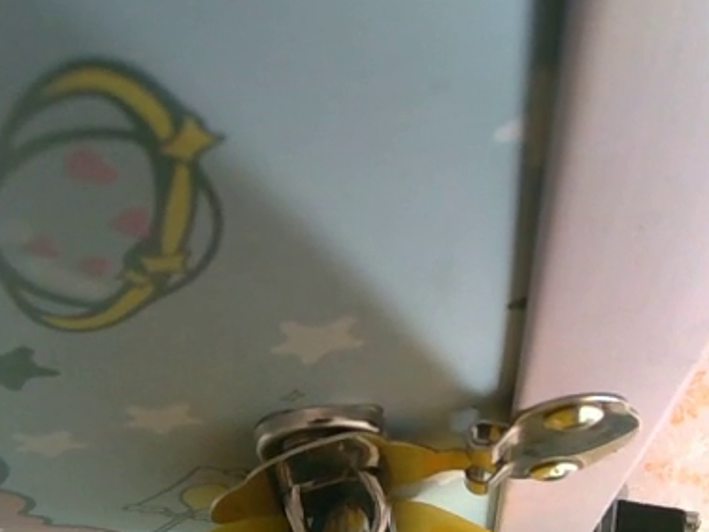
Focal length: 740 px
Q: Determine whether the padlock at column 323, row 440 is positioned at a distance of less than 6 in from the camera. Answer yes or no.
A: yes
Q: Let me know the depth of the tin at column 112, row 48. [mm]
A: Its depth is about 43 mm.
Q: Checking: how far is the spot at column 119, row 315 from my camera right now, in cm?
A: Somewhere near 6.3 cm.
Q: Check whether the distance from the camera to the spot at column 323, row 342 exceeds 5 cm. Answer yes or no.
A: yes
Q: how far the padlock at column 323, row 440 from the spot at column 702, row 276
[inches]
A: ~1.5 in
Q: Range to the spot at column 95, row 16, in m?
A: I'd say 0.042 m.
